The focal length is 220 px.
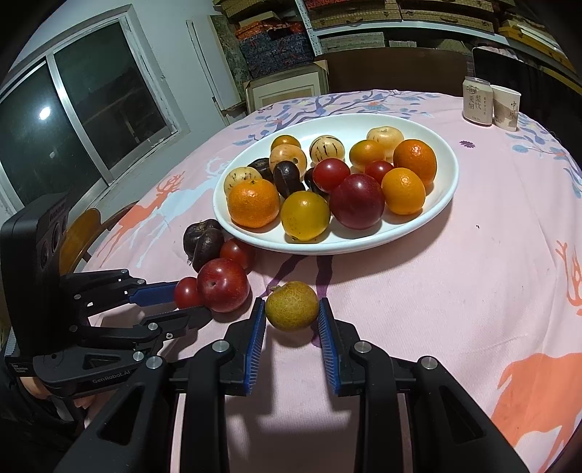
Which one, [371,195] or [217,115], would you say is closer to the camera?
[371,195]

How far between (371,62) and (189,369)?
55.88 inches

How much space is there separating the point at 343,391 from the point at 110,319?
10.72 inches

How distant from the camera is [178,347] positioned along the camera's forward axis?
15.1 cm

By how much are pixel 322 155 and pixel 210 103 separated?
1.467m

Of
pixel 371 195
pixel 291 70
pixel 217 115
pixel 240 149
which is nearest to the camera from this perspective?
pixel 371 195

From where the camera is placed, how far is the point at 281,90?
1.206 meters

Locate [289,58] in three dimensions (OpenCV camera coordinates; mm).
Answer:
(-20, -1293, 1125)

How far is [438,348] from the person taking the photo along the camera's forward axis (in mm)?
99

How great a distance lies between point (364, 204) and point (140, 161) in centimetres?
137.7

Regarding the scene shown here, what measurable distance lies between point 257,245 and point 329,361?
95mm

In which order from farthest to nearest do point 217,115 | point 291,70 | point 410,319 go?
point 217,115 > point 291,70 > point 410,319

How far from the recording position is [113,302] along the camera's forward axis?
0.451ft

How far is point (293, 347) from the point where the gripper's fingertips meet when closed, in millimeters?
26

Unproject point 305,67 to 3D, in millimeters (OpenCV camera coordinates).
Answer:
(81, -1115, 1048)

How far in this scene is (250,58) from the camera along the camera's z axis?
1.219m

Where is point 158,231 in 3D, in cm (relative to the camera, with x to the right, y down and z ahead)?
(-19.0, -2.3, 27.7)

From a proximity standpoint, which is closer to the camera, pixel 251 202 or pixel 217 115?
pixel 251 202

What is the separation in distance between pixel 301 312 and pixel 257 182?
0.121 meters

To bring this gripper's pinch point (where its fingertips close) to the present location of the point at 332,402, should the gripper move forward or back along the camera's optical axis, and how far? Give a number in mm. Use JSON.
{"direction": "back", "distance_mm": 28}

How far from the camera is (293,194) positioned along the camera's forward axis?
0.166 metres

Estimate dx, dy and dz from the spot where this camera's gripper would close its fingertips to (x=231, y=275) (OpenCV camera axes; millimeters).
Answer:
(-42, -18, 17)

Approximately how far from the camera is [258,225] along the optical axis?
19.0cm

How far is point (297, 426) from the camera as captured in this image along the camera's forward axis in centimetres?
9.6

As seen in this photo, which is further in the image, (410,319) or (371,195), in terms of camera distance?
(371,195)

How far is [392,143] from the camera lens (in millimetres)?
200

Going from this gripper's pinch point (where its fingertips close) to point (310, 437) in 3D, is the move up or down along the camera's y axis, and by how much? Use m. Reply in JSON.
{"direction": "down", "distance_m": 0.067}
